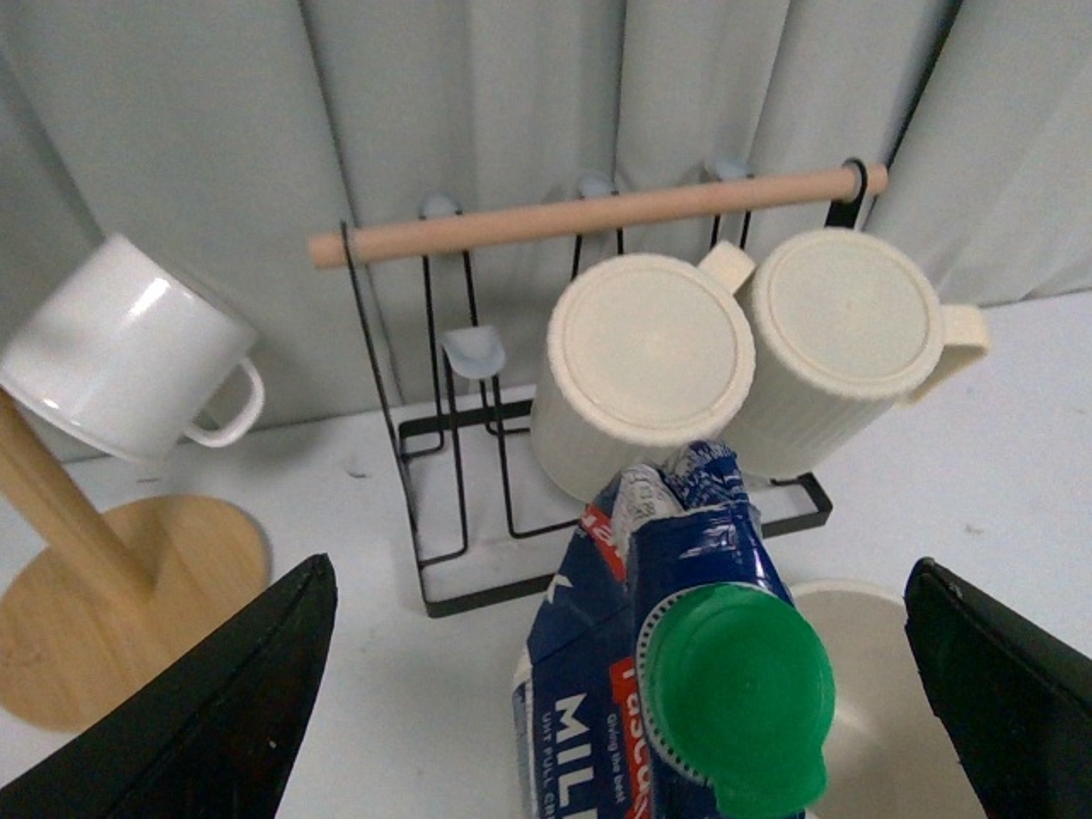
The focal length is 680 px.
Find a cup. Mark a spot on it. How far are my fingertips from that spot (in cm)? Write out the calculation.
Where the fingertips would meet: pixel (605, 563), depth ≈ 10.2 cm
Cup: pixel (127, 350), depth ≈ 24.8 cm
Forward = object depth - fingertip depth = 24.8 - 10.2 = 14.6 cm
Right of the fingertips ≈ -16.2 cm
Down from the fingertips ≈ -4.7 cm
Distance = √(forward² + right² + down²) = √(14.6² + (-16.2)² + (-4.7)²) = 22.3 cm
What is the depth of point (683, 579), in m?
0.12
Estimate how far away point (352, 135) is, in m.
0.30
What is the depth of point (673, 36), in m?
0.30
